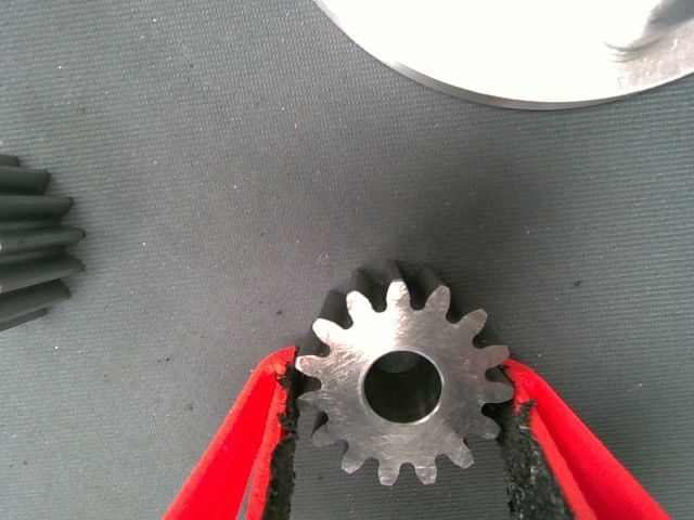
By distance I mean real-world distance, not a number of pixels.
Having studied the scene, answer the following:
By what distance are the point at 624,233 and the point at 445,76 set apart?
0.054m

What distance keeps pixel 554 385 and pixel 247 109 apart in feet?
0.322

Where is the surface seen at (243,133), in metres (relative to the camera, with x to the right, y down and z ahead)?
(-0.025, -0.030, 0.096)

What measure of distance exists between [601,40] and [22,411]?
160 mm

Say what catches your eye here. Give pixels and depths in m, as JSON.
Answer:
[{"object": "small silver gear", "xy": [403, 388], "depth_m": 0.088}]

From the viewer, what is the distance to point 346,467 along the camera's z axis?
0.262ft

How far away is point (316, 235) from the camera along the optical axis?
0.324ft

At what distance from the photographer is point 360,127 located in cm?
9.4

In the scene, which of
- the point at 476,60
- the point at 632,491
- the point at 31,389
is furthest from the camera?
the point at 31,389

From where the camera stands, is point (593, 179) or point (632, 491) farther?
point (593, 179)

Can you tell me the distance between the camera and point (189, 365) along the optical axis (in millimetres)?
105

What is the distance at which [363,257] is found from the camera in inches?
3.90

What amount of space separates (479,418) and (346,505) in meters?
0.054

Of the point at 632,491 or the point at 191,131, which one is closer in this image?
the point at 632,491

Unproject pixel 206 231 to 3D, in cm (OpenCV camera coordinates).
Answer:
(-3.5, -0.8, 10.0)

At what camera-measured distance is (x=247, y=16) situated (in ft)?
0.304

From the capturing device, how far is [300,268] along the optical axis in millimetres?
100

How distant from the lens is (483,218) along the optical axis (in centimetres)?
9.7
